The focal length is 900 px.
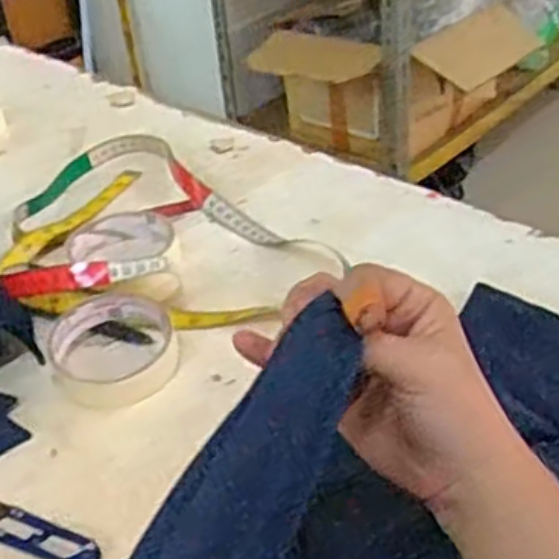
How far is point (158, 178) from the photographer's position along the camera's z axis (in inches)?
32.14

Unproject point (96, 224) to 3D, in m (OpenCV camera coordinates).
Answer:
(-0.147, -0.045, 0.730)

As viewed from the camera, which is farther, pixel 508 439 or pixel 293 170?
pixel 293 170

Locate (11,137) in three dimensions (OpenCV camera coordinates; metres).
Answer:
(-0.267, -0.141, 0.908)

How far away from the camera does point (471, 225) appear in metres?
0.691

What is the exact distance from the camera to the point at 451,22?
1.918m

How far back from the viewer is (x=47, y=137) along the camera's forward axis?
0.900 metres

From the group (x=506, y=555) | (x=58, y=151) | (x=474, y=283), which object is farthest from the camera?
(x=58, y=151)

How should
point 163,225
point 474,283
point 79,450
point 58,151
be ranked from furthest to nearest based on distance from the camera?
point 58,151, point 163,225, point 474,283, point 79,450

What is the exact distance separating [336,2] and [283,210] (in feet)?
3.659

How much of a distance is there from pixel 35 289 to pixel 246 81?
144.1 cm

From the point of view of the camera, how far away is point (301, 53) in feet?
6.174

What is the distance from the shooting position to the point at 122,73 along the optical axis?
2.275 metres

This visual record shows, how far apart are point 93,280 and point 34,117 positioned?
36.0 centimetres

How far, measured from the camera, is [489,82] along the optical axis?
2008 mm

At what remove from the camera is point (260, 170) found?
31.15 inches

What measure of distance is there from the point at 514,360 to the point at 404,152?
126.1cm

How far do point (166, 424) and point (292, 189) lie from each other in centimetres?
28.2

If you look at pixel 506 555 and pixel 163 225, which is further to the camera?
pixel 163 225

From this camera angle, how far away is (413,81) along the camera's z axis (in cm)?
174.8

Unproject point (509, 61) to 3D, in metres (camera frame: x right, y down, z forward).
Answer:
(0.521, -0.494, 2.012)

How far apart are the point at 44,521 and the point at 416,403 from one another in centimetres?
25.8

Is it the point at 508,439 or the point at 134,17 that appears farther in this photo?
the point at 134,17
